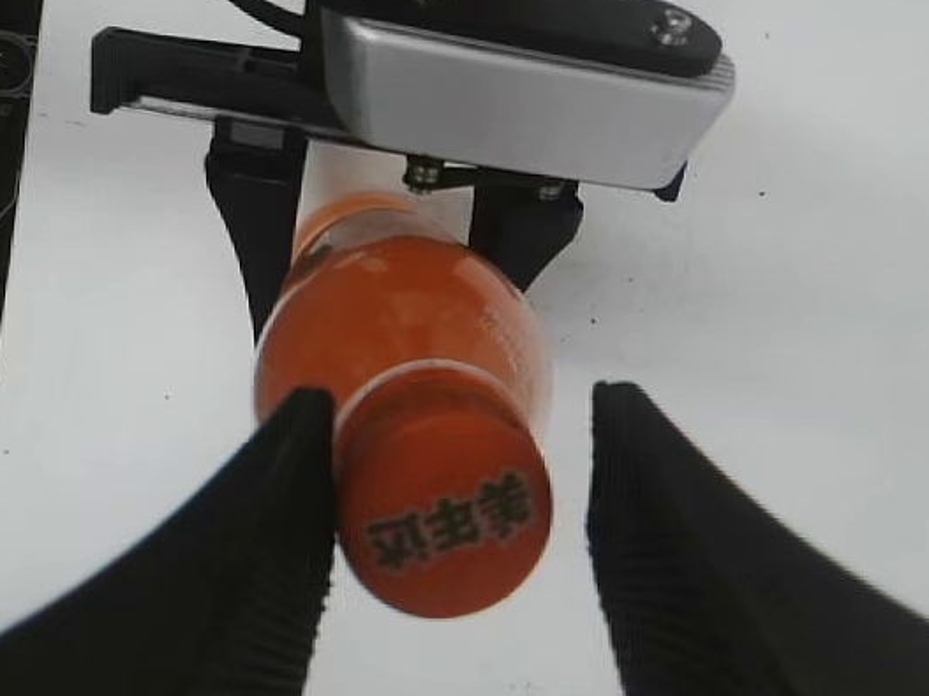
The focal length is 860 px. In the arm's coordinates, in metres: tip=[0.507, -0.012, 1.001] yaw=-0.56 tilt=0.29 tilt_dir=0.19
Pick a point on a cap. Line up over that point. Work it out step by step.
Cap: at (443, 515)
Going straight down, the gripper lands at: (470, 451)
Offset right in the image ≈ -0.006 m
Offset up in the image ≈ -0.004 m
Image right, in the arm's axes = (cos(yaw), sin(yaw)) = (cos(-0.56), sin(-0.56)) = (0.847, -0.531)
Image up, in the arm's axes = (-sin(yaw), cos(yaw)) = (0.531, 0.847)
Move = offset right * image right + offset up * image up = -0.006 * (0.847, -0.531) + (-0.004) * (0.531, 0.847) = (-0.007, 0.000) m
Target = tip + move = (0.507, -0.012) + (-0.007, 0.000) = (0.500, -0.012) m
Distance to move = sqrt((-0.007)^2 + 0.000^2) = 0.007 m
Lined up before moving (within 0.02 m)? 0.007 < 0.02, so yes
